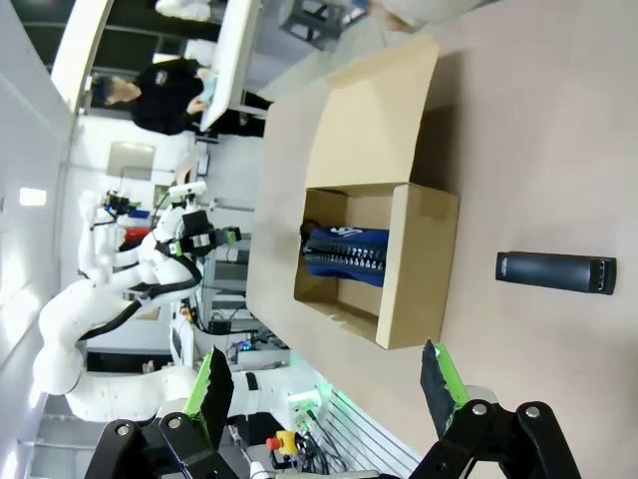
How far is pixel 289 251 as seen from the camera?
0.813 metres

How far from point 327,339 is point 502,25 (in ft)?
1.896

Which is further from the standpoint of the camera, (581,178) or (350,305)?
(350,305)

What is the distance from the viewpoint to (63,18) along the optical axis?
4.134 m

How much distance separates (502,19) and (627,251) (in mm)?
306

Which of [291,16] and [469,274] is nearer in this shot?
[469,274]

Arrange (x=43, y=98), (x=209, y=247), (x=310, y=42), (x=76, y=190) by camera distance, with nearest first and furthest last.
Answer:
(x=209, y=247) → (x=310, y=42) → (x=43, y=98) → (x=76, y=190)

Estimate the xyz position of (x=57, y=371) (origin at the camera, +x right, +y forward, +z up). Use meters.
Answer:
(-0.627, 0.675, -0.293)

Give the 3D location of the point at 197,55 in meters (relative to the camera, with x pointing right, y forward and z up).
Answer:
(-1.596, 4.144, 2.564)

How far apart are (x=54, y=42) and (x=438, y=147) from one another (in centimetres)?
673.5

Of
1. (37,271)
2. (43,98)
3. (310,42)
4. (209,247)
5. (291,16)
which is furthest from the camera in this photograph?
(37,271)

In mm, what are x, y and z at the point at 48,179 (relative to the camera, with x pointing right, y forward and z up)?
(-3670, 3893, 956)

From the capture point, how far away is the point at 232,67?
1.521 meters

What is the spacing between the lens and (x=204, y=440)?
89mm

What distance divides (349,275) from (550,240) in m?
0.257

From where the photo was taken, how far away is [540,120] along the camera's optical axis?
311 mm

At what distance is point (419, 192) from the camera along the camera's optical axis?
379 millimetres

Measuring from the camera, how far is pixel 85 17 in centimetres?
433.2

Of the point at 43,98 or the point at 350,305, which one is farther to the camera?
the point at 43,98

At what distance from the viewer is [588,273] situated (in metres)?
0.225

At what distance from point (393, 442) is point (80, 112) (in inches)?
251.50

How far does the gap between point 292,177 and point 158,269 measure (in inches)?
14.73

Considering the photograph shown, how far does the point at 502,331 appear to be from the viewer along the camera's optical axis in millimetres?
346
